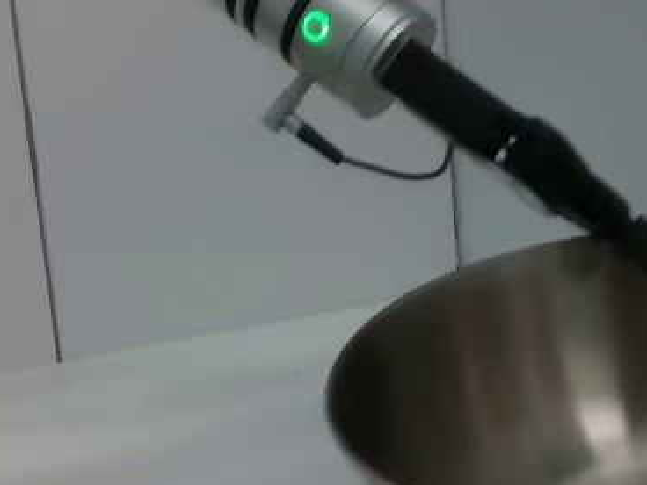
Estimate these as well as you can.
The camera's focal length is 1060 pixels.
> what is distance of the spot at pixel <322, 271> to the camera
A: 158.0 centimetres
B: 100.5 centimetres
B
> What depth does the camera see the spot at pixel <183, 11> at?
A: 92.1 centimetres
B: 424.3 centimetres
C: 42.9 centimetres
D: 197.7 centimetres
A
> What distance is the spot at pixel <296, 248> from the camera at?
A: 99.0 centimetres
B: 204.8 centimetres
A
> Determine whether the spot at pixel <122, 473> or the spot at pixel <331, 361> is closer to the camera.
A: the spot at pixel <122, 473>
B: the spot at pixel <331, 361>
A
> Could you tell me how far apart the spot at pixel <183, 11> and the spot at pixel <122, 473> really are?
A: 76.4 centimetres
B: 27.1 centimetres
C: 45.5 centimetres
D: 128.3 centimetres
C
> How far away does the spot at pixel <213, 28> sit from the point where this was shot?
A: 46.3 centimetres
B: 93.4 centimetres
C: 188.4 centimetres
B
